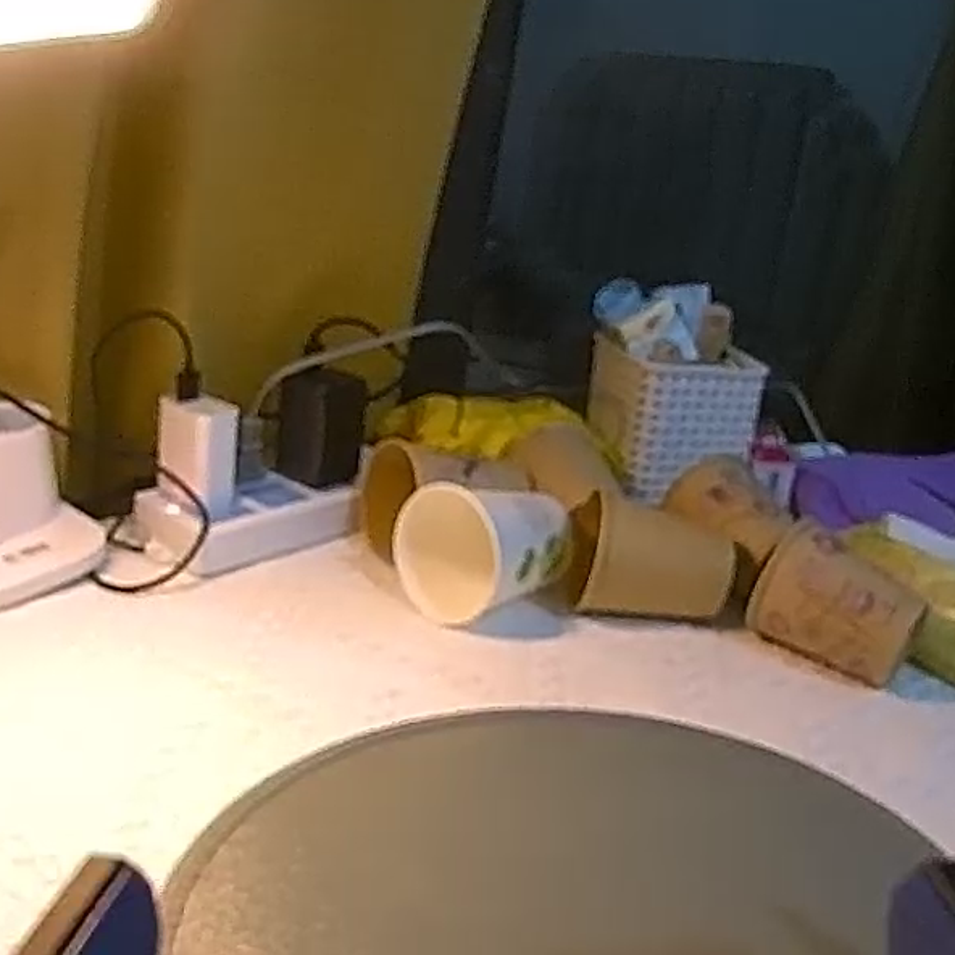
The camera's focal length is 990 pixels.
The depth of the brown paper cup seen at (821, 602) is 52.6cm.
For the brown paper cup seen at (821, 602), the width is 6.1cm.
